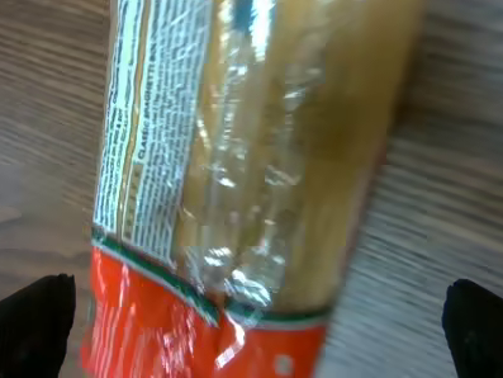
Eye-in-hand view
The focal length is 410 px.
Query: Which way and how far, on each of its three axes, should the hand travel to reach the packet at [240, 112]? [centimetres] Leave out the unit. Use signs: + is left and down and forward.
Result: 0.5, -3.7, 2.3
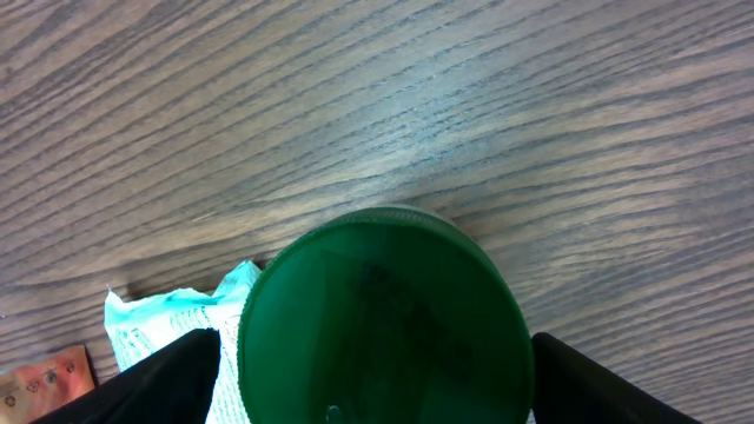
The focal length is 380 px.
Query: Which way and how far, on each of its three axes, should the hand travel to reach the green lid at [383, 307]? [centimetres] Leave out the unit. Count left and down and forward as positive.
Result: -0.2, -1.9, -0.7
